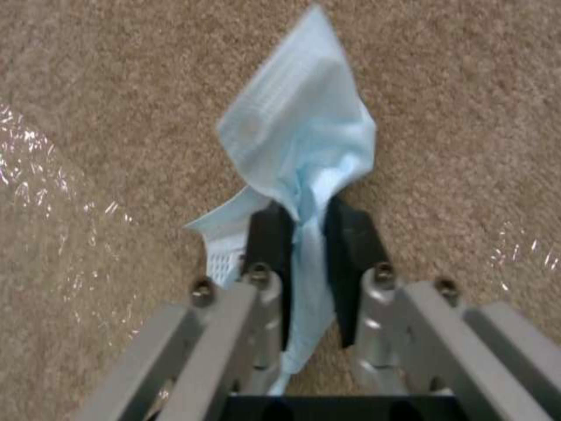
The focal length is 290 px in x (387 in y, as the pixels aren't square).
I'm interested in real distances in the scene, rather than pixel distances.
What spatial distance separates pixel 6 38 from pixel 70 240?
90 millimetres

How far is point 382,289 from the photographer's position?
8.0 cm

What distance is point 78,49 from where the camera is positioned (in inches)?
6.01

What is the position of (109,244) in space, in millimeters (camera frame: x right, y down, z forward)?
(-89, 13, 146)

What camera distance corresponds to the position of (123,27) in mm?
155

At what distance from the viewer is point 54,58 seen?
152 mm

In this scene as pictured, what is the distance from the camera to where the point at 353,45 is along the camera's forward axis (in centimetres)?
15.1

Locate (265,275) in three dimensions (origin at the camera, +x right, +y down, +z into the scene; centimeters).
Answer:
(-0.5, 1.4, 8.5)

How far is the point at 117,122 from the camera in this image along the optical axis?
15.1 cm

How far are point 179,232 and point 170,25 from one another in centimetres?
8.6

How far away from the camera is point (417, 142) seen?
150 mm

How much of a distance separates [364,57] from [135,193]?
0.133 m

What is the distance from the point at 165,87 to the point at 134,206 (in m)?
0.051

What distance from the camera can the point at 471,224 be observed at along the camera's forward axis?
0.148 m
